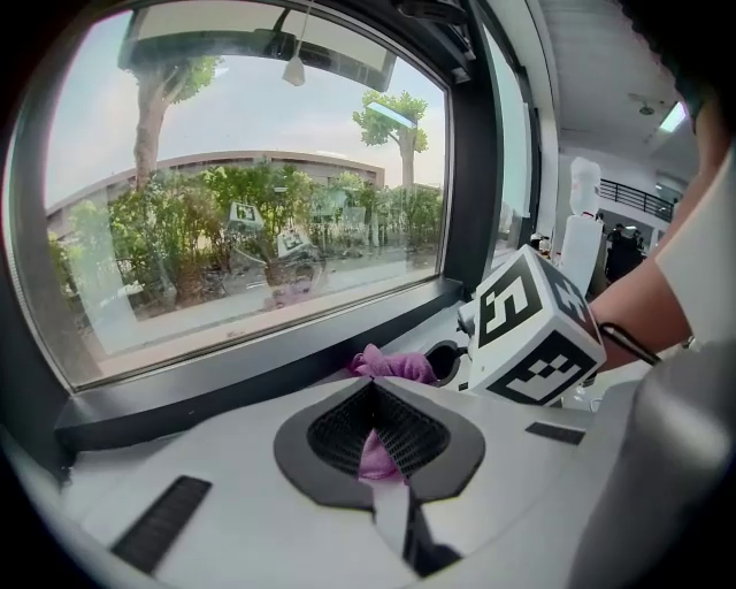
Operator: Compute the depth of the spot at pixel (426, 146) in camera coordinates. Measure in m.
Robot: About 0.340 m from the camera.
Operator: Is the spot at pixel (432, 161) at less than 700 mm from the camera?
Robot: Yes
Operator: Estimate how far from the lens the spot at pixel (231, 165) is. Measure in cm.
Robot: The depth is 15.6 cm.
